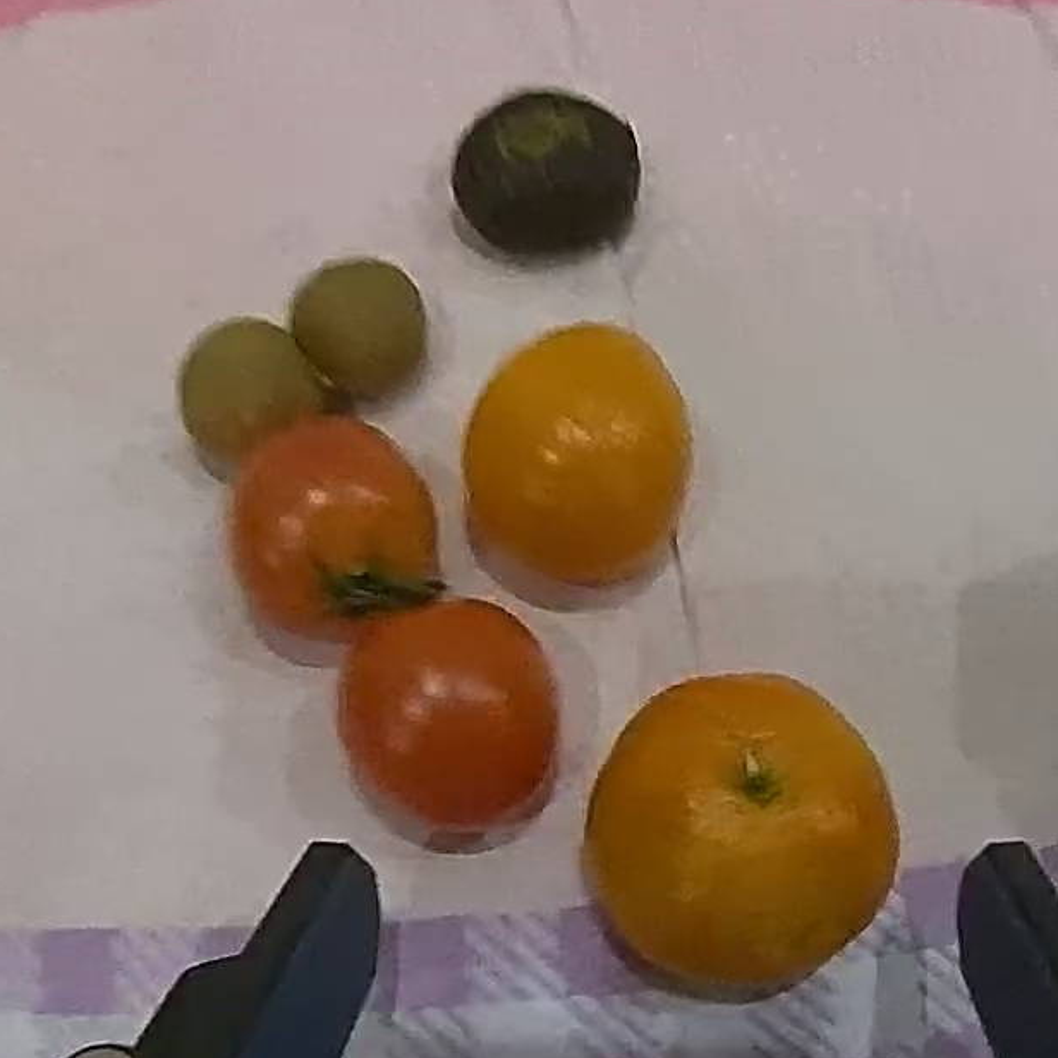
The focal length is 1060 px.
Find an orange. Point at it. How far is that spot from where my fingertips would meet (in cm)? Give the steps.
Where the fingertips would meet: pixel (673, 863), depth ≈ 13.1 cm
Orange: pixel (742, 832), depth ≈ 12.2 cm
Ahead = object depth - fingertip depth = 12.2 - 13.1 = -0.9 cm
Right of the fingertips ≈ 0.8 cm
Down from the fingertips ≈ -0.6 cm
Total distance = √(ahead² + right² + down²) = √((-0.9)² + 0.8² + (-0.6)²) = 1.3 cm
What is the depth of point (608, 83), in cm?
23.4
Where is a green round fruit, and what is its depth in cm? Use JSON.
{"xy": [359, 328], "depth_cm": 16.7}
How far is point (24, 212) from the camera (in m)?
0.195
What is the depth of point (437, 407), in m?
0.182
